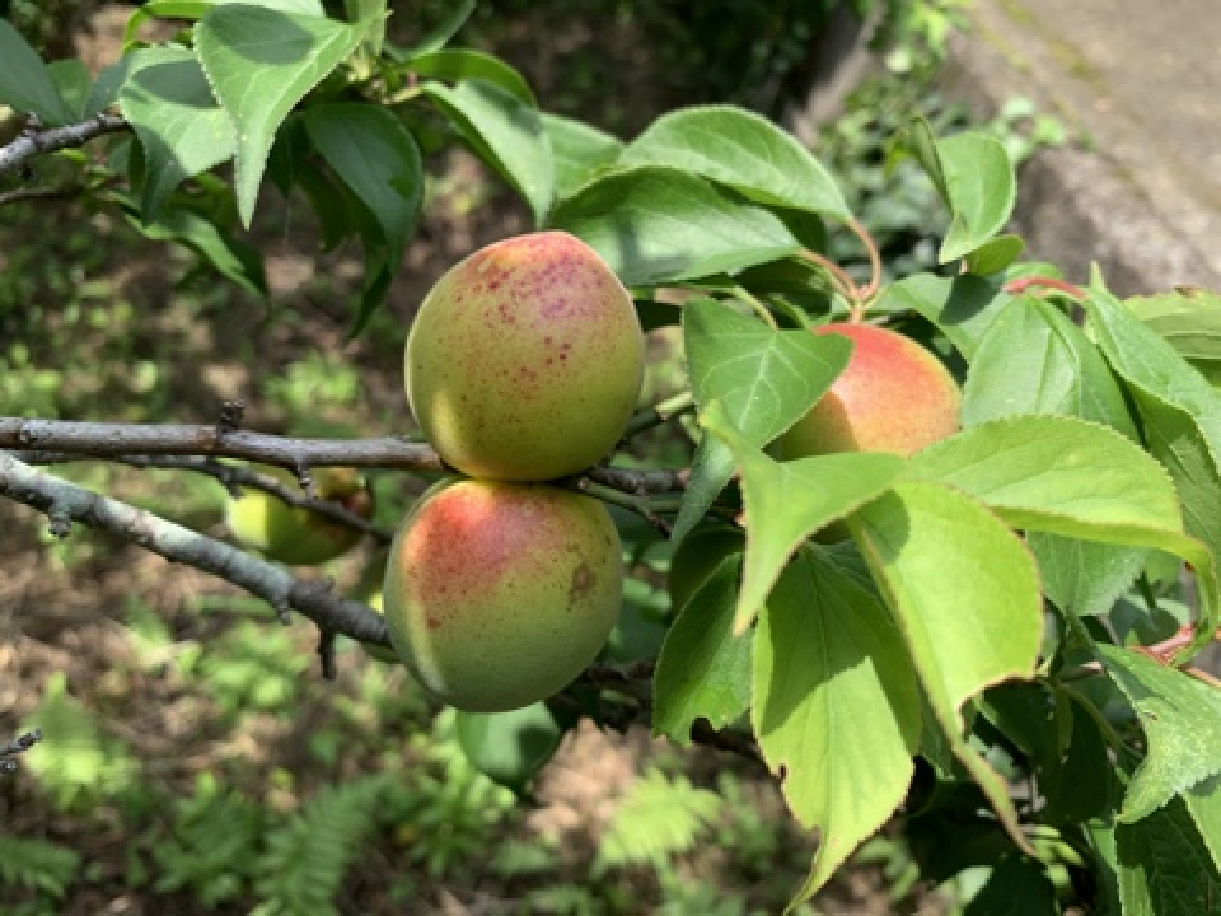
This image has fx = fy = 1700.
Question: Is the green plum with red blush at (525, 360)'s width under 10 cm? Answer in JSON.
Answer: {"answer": true}

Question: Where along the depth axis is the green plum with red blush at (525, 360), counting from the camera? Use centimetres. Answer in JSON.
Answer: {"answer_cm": 31.8}

